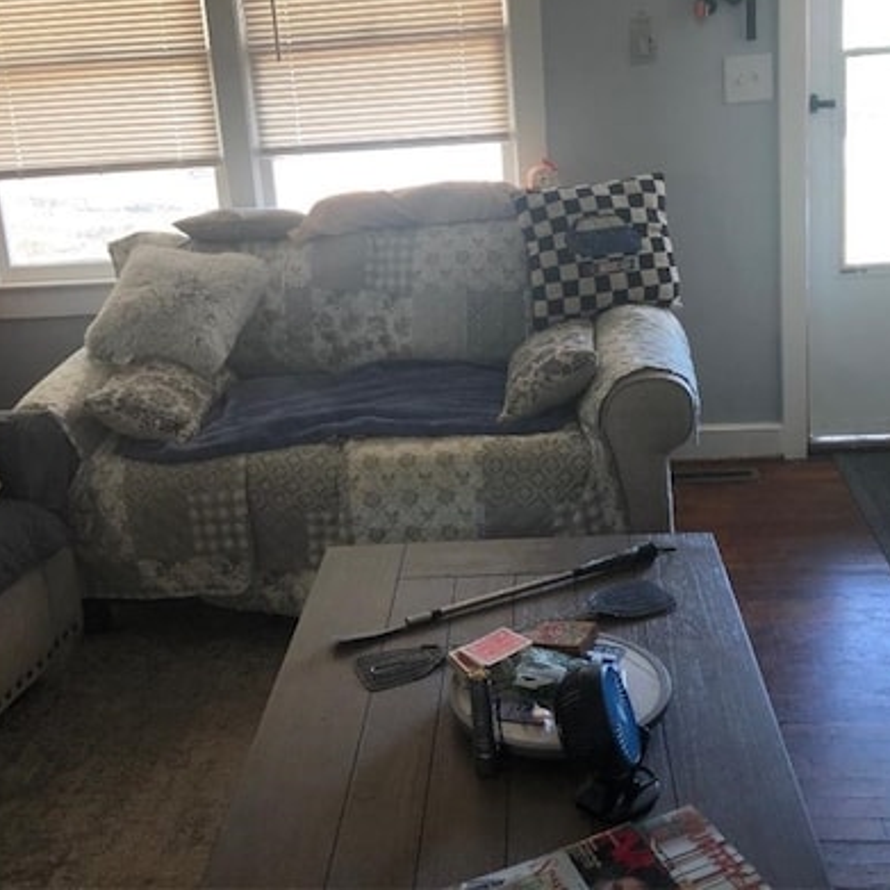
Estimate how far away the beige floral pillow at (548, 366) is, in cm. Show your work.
Edge pixels: (589, 322), (502, 424)
Real span ≈ 29.9 cm
Apparent span = √((589 - 502)² + (424 - 322)²) = 134 px
Focal length ≈ 1000 px
Depth = focal length × real span / apparent span = 1000 × 29.9 / 134 = 223.1 cm
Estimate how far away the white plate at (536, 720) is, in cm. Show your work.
Edge pixels: (455, 719), (672, 681)
Real span ≈ 27.1 cm
Apparent span = √((672 - 455)² + (719 - 681)²) = 220 px
Depth = focal length × real span / apparent span = 1000 × 27.1 / 220 = 123.2 cm
